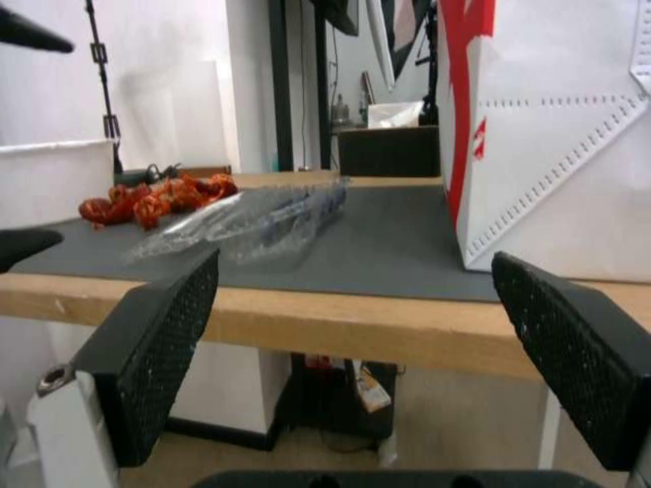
Based on this photo, what's the distance between the spot at pixel [302, 369] and the counter seen at [380, 326]?
Approximately 116.6 centimetres.
Depth comparison between the grey mat seen at [386, 251] and the counter seen at [380, 326]: which is farther?
The grey mat.
Estimate the distance from the camera to the spot at pixel [578, 371].
Approximately 7.9 centimetres.
Tell me if the spot at pixel [302, 369] is farther away than the takeout bag seen at [549, 135]. Yes or no?
Yes.
Please tell me whether the spot at pixel [608, 129] or the spot at pixel [280, 95] is farther from the camera.
The spot at pixel [280, 95].
Say the depth of the spot at pixel [19, 127].
Approximately 107.0 centimetres.
Guess how far the spot at pixel [81, 186] is from the lens.
Approximately 50.9 centimetres.
Depth estimate for the spot at pixel [277, 99], please.
Approximately 101.8 centimetres.
